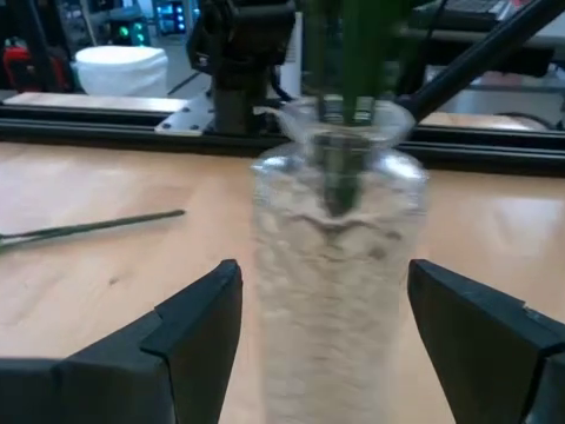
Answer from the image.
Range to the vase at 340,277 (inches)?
4.2 in

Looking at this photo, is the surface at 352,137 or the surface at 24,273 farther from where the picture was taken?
the surface at 24,273

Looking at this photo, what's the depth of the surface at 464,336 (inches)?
3.0 in

